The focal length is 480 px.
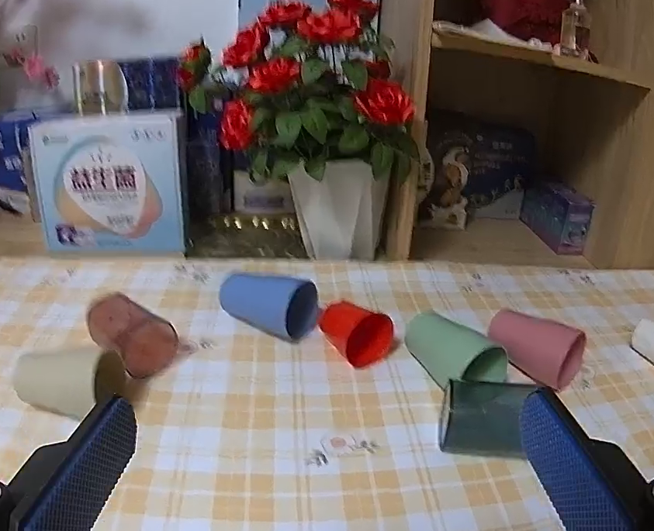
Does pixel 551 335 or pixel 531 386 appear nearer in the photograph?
pixel 531 386

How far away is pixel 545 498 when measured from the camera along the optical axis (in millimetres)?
351

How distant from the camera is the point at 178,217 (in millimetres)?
780

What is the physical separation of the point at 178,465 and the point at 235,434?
2.46 inches

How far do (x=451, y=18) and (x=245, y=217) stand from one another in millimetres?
587

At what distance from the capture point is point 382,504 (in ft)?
1.160

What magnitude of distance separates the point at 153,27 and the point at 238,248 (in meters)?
0.523

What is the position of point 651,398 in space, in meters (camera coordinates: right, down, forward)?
(0.389, 0.162, 0.462)

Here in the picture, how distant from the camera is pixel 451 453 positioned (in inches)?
15.93

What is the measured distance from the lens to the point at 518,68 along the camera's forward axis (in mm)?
930

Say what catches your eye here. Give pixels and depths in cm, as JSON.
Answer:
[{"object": "teal cup", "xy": [483, 415], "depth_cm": 37.7}]

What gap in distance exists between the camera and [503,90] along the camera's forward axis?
0.953 m

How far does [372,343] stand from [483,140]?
1.988 ft

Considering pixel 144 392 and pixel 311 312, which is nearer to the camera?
pixel 144 392

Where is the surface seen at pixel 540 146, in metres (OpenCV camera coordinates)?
(0.497, -0.274, 1.009)

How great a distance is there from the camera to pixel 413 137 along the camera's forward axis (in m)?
0.653

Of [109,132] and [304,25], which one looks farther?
[109,132]

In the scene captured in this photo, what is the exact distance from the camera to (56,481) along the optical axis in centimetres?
7.3
